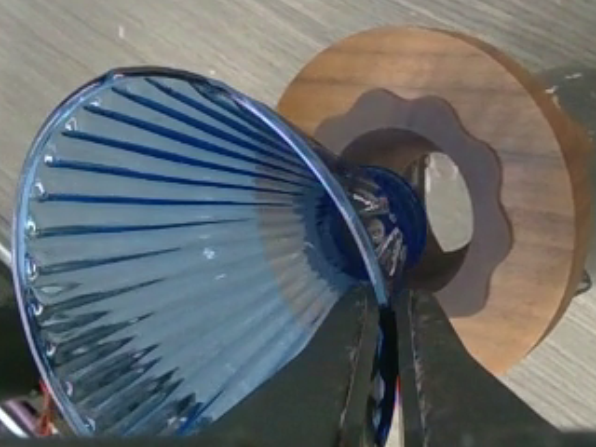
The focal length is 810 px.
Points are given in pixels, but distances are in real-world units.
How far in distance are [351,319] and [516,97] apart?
9.1cm

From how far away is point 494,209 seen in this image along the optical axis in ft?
0.642

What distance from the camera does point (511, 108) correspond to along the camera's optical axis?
190 mm

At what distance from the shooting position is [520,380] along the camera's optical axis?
356 mm

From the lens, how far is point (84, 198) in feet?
0.584

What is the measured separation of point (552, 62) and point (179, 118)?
0.213 meters

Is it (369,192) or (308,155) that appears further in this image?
(369,192)

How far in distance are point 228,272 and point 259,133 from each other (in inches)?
1.74

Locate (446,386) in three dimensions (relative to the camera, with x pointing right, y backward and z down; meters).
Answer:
(0.018, -0.094, 0.019)

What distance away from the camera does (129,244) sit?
0.617ft

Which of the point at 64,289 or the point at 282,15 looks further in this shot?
the point at 282,15

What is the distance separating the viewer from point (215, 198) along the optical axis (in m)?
0.188

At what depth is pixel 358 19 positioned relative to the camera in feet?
1.250

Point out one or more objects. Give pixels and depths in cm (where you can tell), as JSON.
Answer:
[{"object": "blue filter", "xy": [164, 256], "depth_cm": 19.2}, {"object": "wooden ring", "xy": [518, 218]}]

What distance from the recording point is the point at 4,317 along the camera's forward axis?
55.1 centimetres

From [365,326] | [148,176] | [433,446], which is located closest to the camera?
[433,446]

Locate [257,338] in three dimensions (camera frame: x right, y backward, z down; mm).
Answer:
(-9, -197, 27)

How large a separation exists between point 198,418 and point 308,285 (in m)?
0.043
